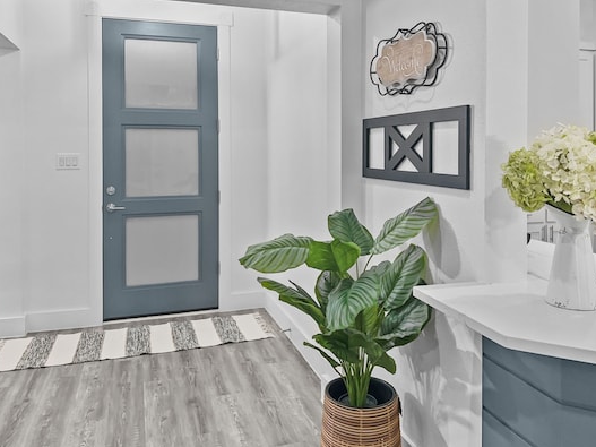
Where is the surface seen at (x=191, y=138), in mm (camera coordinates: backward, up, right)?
(-4349, 705, -881)

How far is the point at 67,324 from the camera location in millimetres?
4072

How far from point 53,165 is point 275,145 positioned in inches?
66.5

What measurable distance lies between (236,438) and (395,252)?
1166mm

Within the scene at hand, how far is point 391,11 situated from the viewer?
230 centimetres

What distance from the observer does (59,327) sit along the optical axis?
4054 millimetres

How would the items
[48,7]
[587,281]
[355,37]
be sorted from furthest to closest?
[48,7]
[355,37]
[587,281]

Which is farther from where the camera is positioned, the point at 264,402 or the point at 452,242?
the point at 264,402

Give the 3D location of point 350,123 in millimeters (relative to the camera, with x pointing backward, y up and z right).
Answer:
(-2581, 495, 259)

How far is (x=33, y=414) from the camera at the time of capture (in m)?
2.79

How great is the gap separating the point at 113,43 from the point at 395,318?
10.8 ft

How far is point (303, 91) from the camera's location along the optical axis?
11.3 feet

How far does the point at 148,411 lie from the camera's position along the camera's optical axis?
2.81 meters

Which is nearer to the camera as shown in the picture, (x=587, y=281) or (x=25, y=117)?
(x=587, y=281)

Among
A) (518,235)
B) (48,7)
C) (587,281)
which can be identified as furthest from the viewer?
(48,7)

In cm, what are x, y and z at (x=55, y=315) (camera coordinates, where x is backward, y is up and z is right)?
(-405, -69, -184)

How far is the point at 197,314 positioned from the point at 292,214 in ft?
4.36

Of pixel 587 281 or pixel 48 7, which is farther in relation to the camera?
pixel 48 7

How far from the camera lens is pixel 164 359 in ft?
11.5

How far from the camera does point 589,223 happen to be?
4.59 feet

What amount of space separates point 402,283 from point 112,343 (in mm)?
2540

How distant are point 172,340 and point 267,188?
4.84 ft

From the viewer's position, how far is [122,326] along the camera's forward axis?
4136mm
